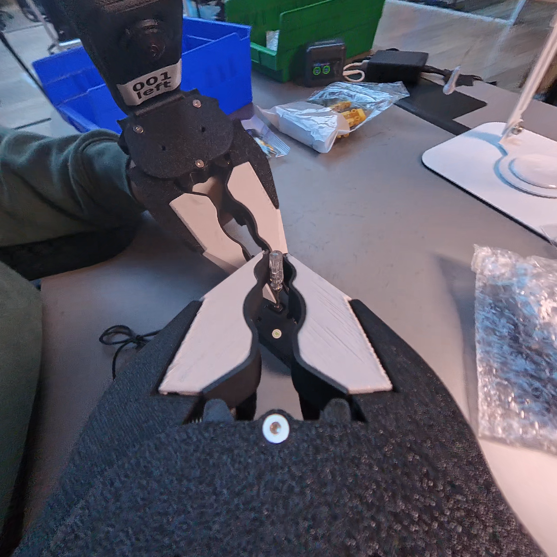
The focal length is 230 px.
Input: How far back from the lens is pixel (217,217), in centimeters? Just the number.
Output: 16.6
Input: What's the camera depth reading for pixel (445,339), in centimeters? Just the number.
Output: 19.4
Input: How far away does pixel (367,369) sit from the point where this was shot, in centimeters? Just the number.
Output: 6.9
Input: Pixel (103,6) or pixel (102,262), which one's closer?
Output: pixel (103,6)
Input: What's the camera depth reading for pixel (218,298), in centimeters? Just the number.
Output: 9.7
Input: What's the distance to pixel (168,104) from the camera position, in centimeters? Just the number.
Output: 16.1
